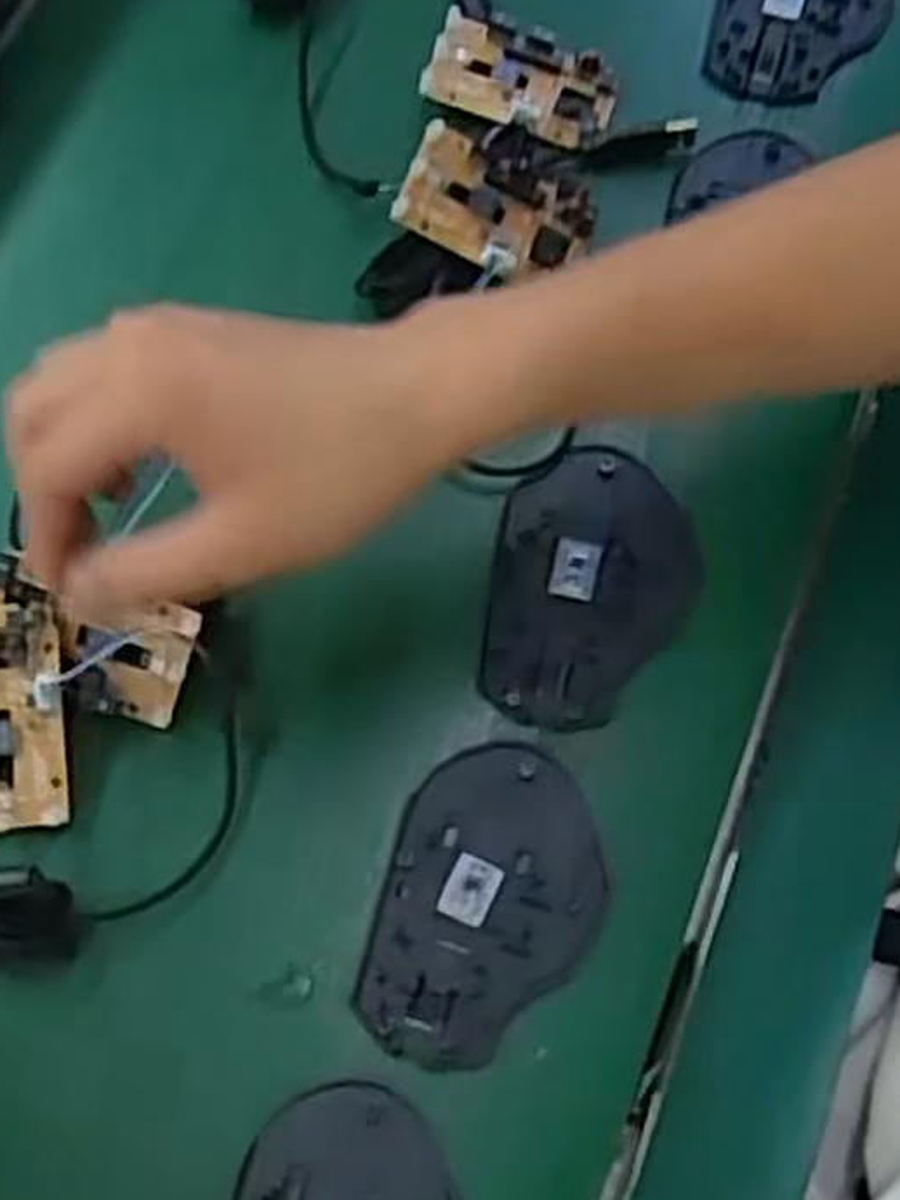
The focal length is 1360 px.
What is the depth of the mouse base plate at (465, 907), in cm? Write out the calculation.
Edge pixels: (533, 744), (439, 1074)
Real size ≈ 11.6 cm
Apparent size = √((533 - 439)² + (1074 - 744)²) = 343 px
Distance from the camera = focal length · real size / apparent size = 1360 · 11.6 / 343 = 46.0 cm
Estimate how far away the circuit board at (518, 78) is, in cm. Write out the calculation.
Edge pixels: (430, 54), (614, 113)
Real size ≈ 8.1 cm
Apparent size = √((614 - 430)² + (113 - 54)²) = 193 px
Distance from the camera = focal length · real size / apparent size = 1360 · 8.1 / 193 = 57.1 cm
